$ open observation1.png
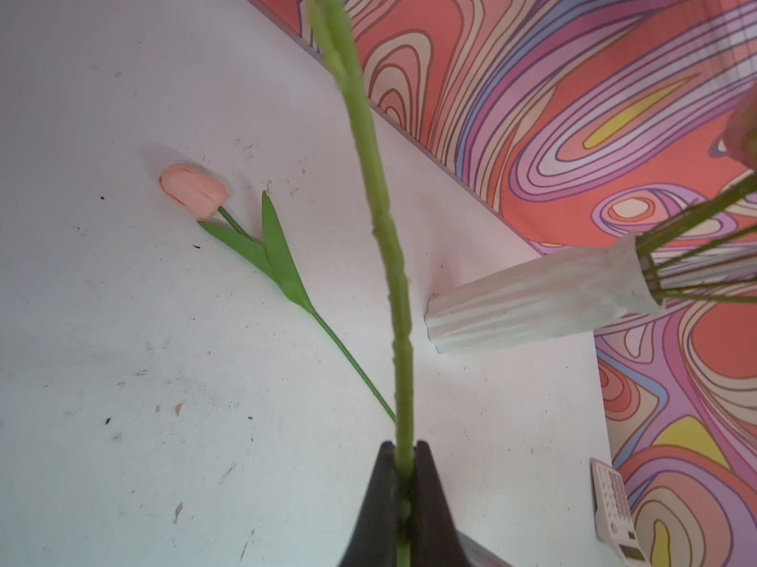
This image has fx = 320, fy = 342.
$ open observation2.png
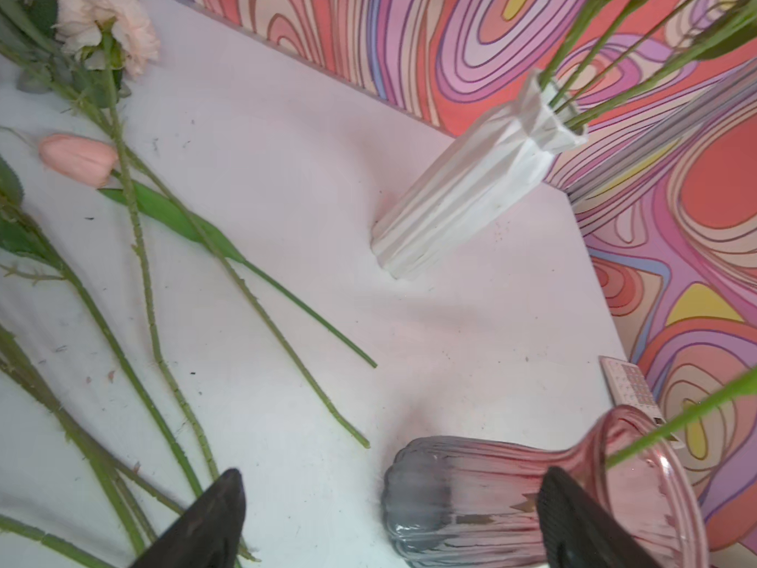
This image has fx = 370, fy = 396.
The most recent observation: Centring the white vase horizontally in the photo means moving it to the left.
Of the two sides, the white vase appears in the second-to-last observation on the right.
